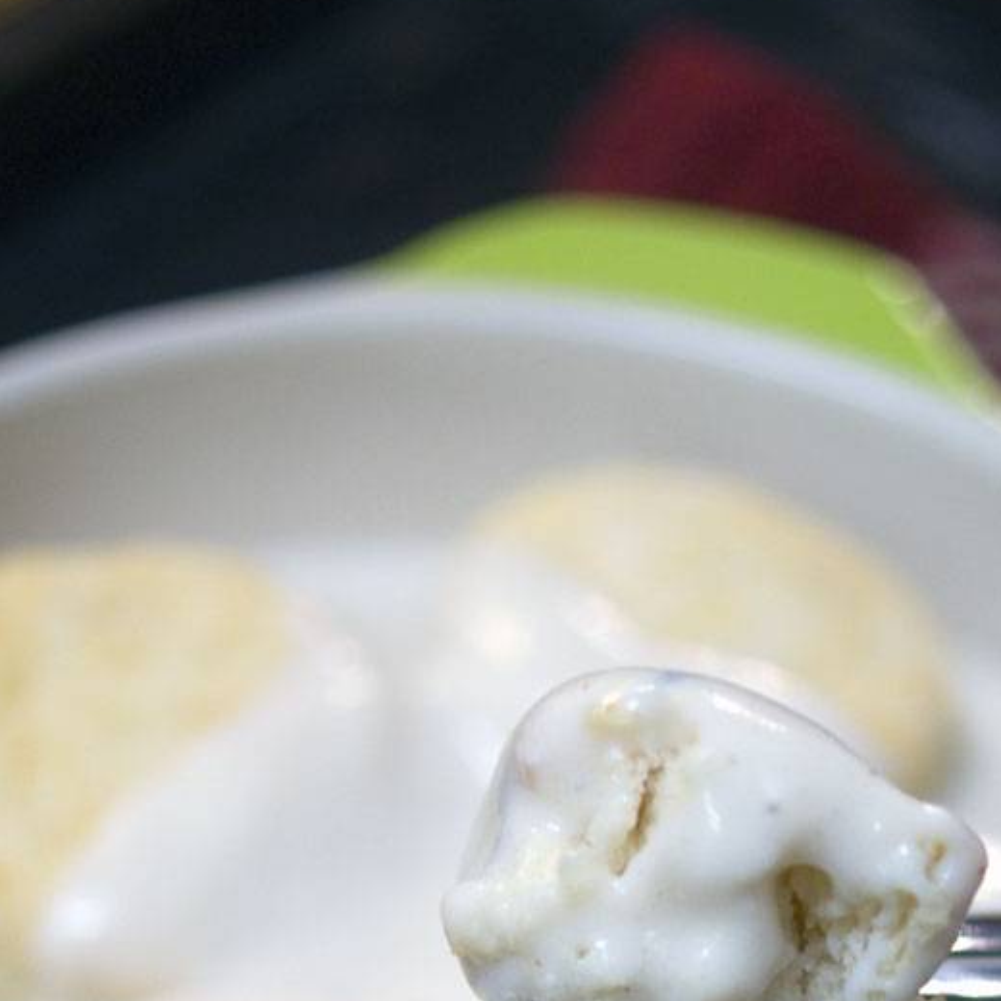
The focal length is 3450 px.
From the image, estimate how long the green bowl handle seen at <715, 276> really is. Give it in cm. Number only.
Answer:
7.4
